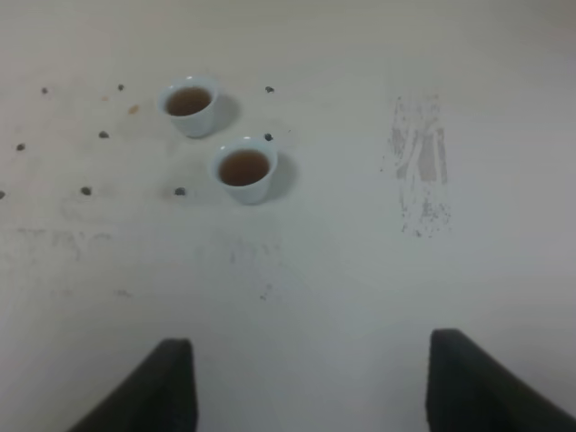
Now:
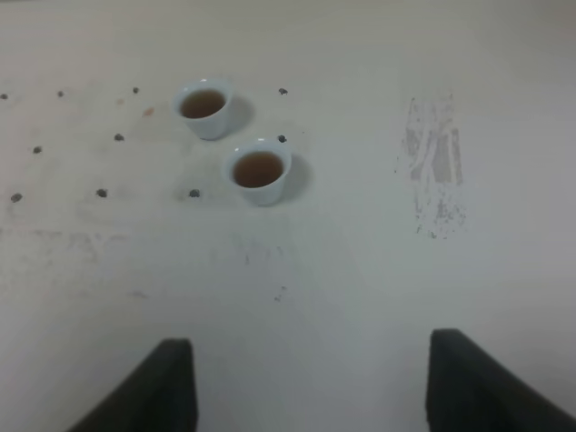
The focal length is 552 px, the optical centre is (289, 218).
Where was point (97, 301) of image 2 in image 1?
[81, 300]
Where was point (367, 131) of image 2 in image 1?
[353, 130]
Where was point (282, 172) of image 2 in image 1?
[268, 170]
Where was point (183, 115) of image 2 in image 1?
[168, 112]
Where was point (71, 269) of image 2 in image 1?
[54, 268]
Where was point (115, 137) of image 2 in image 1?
[100, 135]
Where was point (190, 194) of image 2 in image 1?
[175, 192]
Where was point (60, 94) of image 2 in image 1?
[44, 90]
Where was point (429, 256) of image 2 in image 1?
[414, 255]
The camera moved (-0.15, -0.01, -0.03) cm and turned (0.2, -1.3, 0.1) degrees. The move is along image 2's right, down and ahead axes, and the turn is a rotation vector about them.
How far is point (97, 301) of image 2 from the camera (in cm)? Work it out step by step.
Match in image 1: (81, 300)
Lens distortion: small
Without the rotation = (81, 300) rotated by (-0.2, 1.3, -0.1) degrees = (95, 302)
Disparity in x = 95 - 97 = -2 px, too small to triangulate
Depth by eye ≈ 43.7 cm
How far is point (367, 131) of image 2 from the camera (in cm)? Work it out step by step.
Match in image 1: (353, 130)
Lens distortion: small
Without the rotation = (353, 130) rotated by (-0.2, 1.3, -0.1) degrees = (366, 132)
Disparity in x = 366 - 367 = -1 px, too small to triangulate
Depth by eye ≈ 52.5 cm
